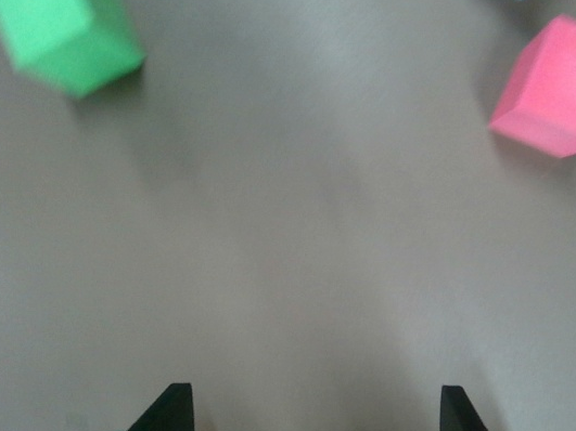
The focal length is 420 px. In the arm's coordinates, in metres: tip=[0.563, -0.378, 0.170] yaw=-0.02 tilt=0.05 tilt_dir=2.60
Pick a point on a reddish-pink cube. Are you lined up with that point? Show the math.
Reddish-pink cube: at (574, 77)
Where the gripper would land: (340, 314)
Gap right in the image ≈ 0.152 m
Gap up in the image ≈ 0.160 m
Image right, in the arm's axes = (cos(yaw), sin(yaw)) = (cos(-0.02), sin(-0.02)) = (1.000, -0.020)
Image up, in the arm's axes = (-sin(yaw), cos(yaw)) = (0.020, 1.000)
Move = gap right × image right + gap up × image up = 0.152 × (1.000, -0.020) + 0.160 × (0.020, 1.000) = (0.155, 0.157) m
Goal = tip + move = (0.563, -0.378) + (0.155, 0.157) = (0.718, -0.221) m
Distance to move = √(0.155² + 0.157²) = 0.221 m
Lined up (within 0.02 m)? 0.221 ≥ 0.02, so no
